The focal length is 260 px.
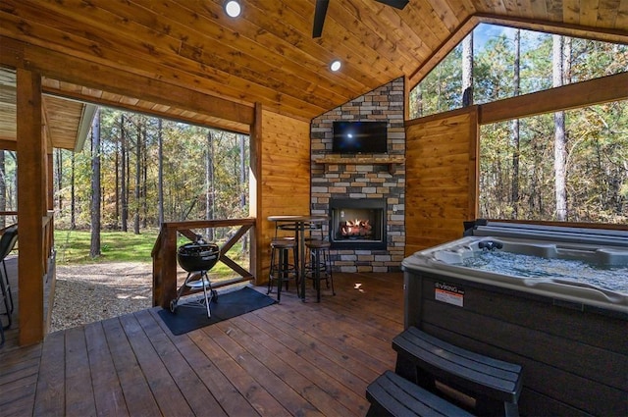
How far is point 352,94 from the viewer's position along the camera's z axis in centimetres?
427

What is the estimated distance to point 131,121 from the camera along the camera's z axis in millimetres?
10500

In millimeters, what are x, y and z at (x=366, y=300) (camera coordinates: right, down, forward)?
(628, 1103, 3166)

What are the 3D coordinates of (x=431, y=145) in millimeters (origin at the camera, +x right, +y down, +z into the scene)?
(1852, -992, 4180)

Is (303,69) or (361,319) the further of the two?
(303,69)

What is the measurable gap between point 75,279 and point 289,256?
556 cm

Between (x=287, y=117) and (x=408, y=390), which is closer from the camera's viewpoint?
(x=408, y=390)

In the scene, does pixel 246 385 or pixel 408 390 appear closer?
pixel 408 390

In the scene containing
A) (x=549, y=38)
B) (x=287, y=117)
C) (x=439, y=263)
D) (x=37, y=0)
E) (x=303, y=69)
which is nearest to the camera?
(x=439, y=263)

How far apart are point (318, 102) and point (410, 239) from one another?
2.66m

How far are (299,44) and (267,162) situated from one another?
5.10 feet

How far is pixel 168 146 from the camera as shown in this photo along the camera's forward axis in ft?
34.1

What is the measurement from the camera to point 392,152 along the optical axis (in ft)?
14.5

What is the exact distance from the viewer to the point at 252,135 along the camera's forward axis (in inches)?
149

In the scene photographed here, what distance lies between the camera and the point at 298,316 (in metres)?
2.75

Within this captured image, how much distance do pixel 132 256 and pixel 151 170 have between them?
450 cm

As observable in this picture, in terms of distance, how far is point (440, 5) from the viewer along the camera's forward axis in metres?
3.33

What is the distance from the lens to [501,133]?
6.47 m

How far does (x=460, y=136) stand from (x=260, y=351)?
3.82 metres

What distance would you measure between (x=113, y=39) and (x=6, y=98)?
7.37 ft

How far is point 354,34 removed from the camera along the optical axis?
10.4ft

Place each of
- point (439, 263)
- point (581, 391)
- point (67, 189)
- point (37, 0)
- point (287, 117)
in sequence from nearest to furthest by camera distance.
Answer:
point (581, 391)
point (439, 263)
point (37, 0)
point (287, 117)
point (67, 189)

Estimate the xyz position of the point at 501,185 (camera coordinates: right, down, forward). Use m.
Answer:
(4.59, -0.55, 6.46)
